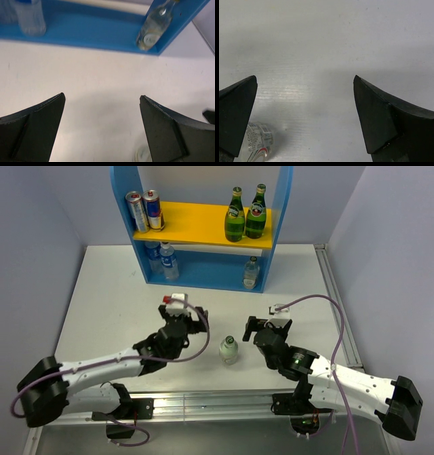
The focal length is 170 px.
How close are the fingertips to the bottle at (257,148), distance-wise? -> 11.6 cm
